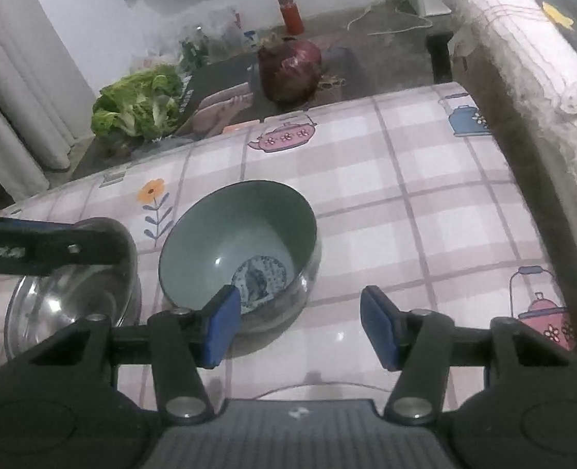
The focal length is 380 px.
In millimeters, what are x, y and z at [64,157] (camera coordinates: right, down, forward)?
(-1052, -341, 1561)

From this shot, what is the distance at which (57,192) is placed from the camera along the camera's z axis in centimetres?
50.0

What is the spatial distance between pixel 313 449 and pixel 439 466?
0.018 m

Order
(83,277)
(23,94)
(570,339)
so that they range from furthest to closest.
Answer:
(23,94)
(83,277)
(570,339)

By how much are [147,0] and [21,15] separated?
0.738 meters

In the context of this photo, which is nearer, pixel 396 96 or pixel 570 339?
pixel 570 339

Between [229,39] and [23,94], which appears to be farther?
[229,39]

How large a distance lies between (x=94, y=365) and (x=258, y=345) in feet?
0.696

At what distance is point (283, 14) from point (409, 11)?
61.1cm

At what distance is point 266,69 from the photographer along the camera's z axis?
501 mm

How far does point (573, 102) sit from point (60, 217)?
1.923ft

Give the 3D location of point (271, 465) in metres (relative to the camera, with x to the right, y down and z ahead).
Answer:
(-0.002, 0.032, 0.046)

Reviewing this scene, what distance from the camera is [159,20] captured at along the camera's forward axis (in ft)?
5.846

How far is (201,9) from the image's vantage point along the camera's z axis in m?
1.734

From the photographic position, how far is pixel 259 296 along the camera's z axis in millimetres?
289

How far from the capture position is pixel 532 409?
5.0cm

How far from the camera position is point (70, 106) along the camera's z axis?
155.6cm

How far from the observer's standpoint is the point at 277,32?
5.795 ft

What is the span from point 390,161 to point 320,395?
0.705ft

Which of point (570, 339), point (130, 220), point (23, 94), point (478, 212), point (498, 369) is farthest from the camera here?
point (23, 94)

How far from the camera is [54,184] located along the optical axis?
5.068 ft

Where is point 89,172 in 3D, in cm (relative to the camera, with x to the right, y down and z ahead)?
(-35.0, -10.3, 60.8)

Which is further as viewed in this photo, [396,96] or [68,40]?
[68,40]
